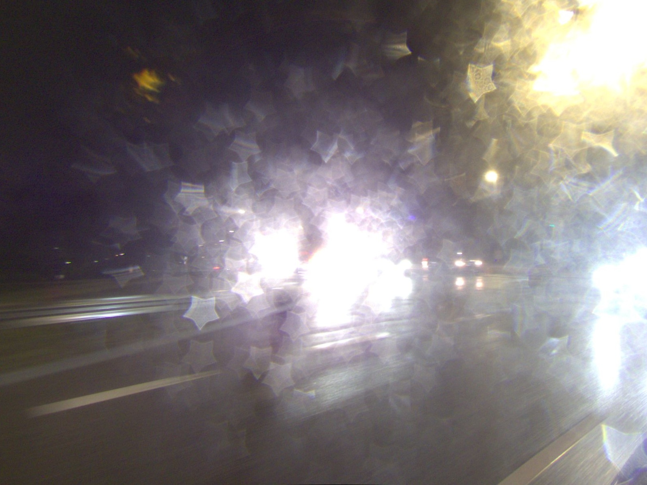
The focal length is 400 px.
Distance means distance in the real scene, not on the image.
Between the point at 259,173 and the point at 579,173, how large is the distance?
121 ft

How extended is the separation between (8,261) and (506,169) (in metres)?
66.1

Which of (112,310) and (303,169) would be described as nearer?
(112,310)

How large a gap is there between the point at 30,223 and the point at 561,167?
63831 millimetres

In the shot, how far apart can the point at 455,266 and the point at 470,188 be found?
25.6 m

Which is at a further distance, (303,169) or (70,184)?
(70,184)

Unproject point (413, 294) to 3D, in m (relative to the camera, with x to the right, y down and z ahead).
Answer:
(2.60, 1.44, 11.55)

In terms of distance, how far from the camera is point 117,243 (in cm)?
6733

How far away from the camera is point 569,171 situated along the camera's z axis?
127ft

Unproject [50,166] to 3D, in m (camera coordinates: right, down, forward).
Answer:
(-51.98, -13.94, 78.47)

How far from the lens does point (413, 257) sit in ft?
203

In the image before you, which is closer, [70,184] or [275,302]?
[275,302]

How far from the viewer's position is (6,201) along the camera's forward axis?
170 ft

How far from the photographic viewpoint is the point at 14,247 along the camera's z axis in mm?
50853

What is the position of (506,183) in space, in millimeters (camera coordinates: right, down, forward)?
(21240, -6621, 45704)

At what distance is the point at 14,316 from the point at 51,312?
41 centimetres

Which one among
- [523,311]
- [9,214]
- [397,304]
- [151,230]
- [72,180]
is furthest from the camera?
[72,180]

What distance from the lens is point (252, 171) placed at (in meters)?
16.2

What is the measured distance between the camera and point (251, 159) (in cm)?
1668

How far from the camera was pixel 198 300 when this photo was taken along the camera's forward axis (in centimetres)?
804

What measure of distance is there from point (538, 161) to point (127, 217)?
5983 cm

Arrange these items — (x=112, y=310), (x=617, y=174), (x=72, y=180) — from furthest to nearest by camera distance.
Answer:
(x=72, y=180) > (x=617, y=174) > (x=112, y=310)

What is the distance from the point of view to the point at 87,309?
5808 millimetres
